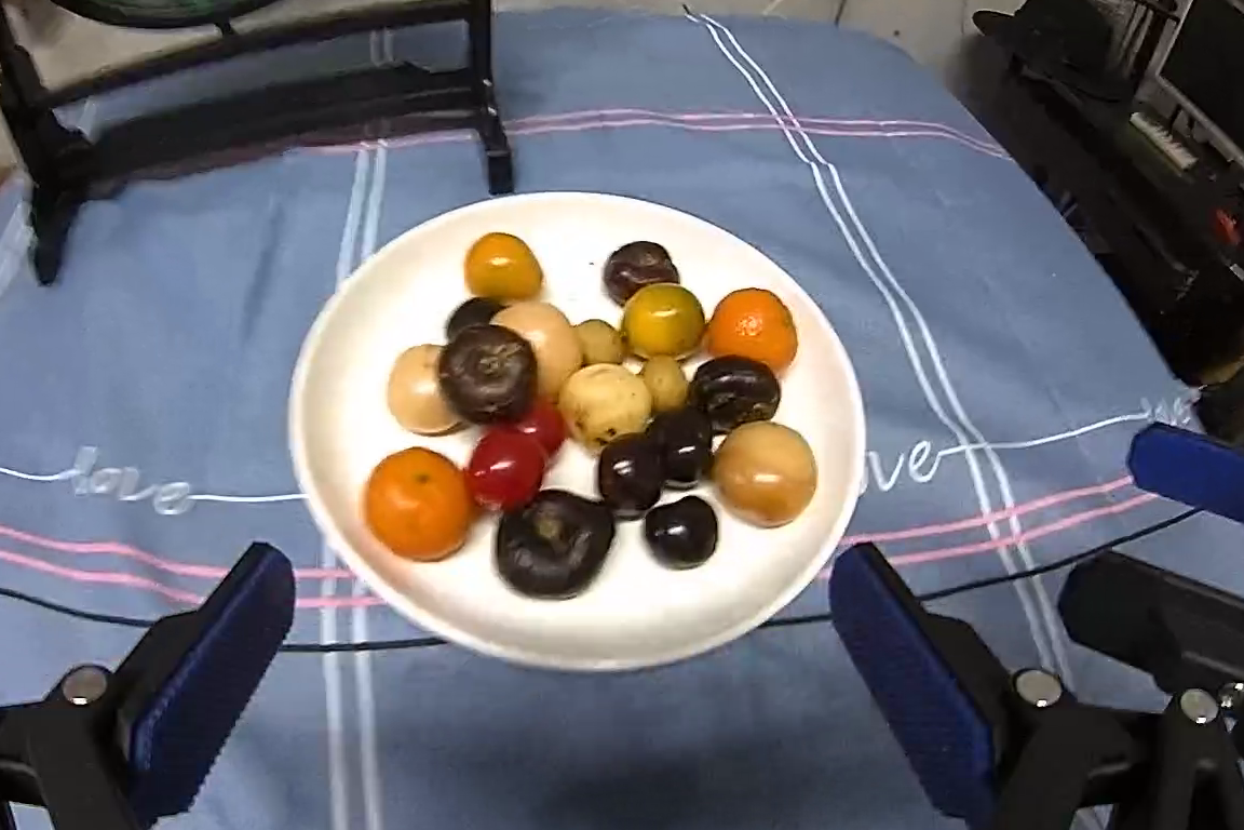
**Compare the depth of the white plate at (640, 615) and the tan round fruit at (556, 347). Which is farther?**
tan round fruit

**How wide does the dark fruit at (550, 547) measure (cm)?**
4.3

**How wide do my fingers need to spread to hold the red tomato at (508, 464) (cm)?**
2.8

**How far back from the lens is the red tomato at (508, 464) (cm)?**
24.4

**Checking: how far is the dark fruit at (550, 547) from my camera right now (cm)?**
24.3

